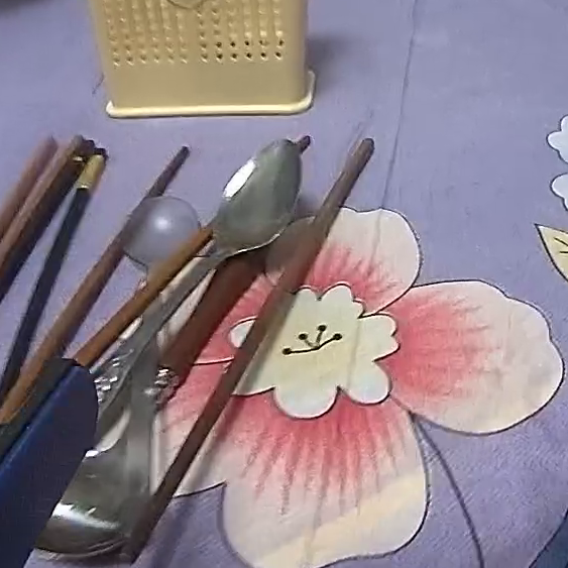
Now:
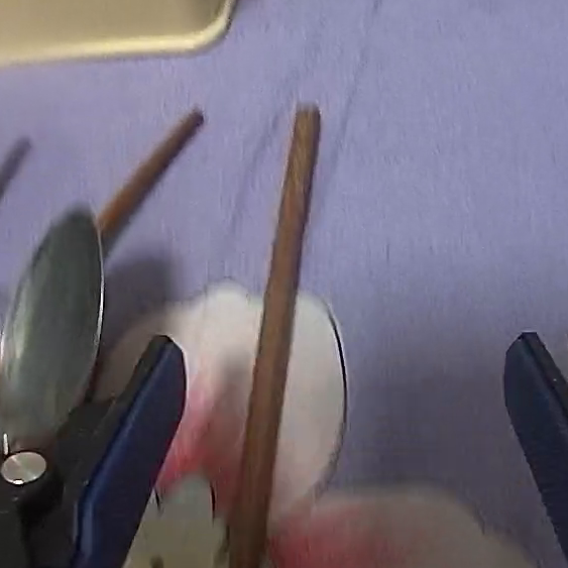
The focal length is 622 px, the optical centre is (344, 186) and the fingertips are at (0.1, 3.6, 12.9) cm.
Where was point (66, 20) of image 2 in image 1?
[209, 86]
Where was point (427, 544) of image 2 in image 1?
[478, 304]
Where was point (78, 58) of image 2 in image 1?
[210, 113]
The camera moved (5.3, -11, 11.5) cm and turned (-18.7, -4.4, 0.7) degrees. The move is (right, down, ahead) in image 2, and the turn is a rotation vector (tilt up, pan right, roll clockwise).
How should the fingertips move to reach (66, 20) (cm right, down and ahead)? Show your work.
Match in image 1: (209, 86)
Lens distortion: too large to triangulate
Depth ≈ 21.8 cm
Right of the camera ≈ -10.8 cm
Down from the camera ≈ -6.4 cm
From the fingertips = (right, down, depth) − fingertips = (-10.8, -6.4, 21.8) − (0.1, 3.6, 12.9) = (-10.9, -10.0, 8.9) cm
Would closing now pinch that exact spot? no
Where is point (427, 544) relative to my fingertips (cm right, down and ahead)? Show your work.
Match in image 1: (478, 304)
Lens distortion: too large to triangulate
Depth ≈ 11.9 cm
Right of the camera ≈ 1.8 cm
Down from the camera ≈ 7.8 cm
From the fingertips = (right, down, depth) − fingertips = (1.8, 7.8, 11.9) − (0.1, 3.6, 12.9) = (1.7, 4.2, -1.0) cm
Would closing now pinch that exact spot? no
